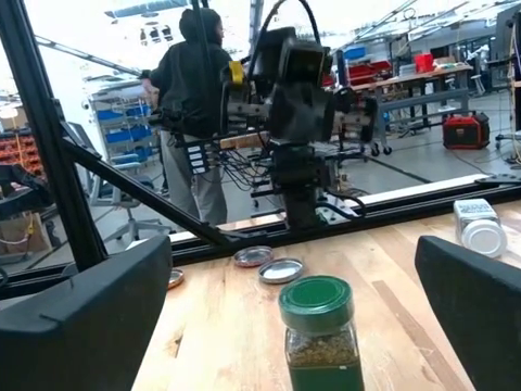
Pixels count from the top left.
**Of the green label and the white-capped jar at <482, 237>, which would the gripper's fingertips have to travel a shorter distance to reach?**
The green label.

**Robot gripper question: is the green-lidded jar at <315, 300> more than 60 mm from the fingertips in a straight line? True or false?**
True.

